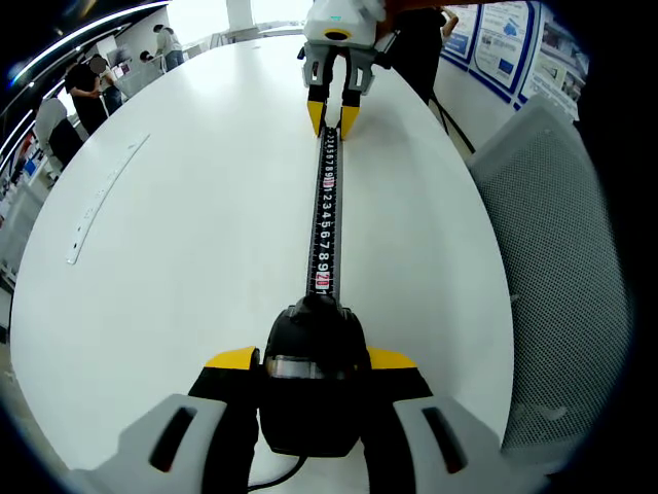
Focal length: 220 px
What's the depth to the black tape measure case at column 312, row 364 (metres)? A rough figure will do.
~0.07 m
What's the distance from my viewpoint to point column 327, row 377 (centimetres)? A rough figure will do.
~7 cm
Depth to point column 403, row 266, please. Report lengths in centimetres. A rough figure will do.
~18 cm
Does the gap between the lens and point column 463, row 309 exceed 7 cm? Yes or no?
yes
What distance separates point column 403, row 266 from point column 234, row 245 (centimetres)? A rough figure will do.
~15 cm
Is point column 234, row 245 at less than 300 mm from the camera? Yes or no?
yes
